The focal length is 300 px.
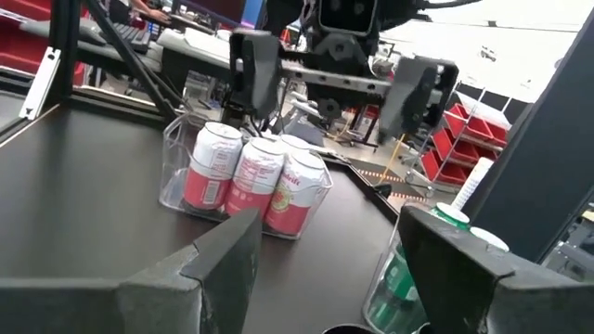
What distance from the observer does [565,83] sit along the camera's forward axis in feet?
4.11

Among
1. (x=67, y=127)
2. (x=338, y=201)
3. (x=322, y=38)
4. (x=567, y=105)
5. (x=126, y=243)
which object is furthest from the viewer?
(x=567, y=105)

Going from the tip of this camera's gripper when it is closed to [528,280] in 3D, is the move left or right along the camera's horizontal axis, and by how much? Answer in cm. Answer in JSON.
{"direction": "right", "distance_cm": 3.4}

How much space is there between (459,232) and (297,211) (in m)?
0.38

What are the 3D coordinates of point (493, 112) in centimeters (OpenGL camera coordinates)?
(286.7, 82.9, -447.5)

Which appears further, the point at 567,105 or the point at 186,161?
the point at 567,105

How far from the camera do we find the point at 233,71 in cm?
25.6

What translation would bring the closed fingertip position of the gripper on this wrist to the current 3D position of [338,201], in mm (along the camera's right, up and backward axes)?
(77, -57, -587)

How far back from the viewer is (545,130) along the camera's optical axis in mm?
1306

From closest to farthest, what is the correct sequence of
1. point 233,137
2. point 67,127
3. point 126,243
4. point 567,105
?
point 126,243, point 233,137, point 67,127, point 567,105

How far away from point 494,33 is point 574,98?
374.4 centimetres

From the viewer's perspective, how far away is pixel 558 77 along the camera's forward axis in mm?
1245

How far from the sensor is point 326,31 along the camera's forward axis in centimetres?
24.5

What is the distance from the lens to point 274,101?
0.722 ft

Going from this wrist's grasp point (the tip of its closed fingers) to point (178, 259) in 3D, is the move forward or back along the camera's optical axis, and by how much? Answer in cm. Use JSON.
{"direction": "back", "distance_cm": 4.2}

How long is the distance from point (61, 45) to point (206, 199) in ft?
1.42

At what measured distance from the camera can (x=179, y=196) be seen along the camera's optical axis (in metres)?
0.47

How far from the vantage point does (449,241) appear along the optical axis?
78mm

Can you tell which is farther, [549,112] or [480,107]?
[480,107]

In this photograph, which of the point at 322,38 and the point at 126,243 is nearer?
the point at 322,38

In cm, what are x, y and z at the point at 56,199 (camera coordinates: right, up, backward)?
(-30.2, -3.9, -37.2)

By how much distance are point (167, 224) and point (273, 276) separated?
6.27 inches

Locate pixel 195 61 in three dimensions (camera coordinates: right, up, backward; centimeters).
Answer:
(-36.2, 37.0, -104.8)

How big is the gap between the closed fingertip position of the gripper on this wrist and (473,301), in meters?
0.05

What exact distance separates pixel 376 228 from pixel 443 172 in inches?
169.44

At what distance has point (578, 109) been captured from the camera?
4.189 ft

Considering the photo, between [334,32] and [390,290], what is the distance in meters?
0.33
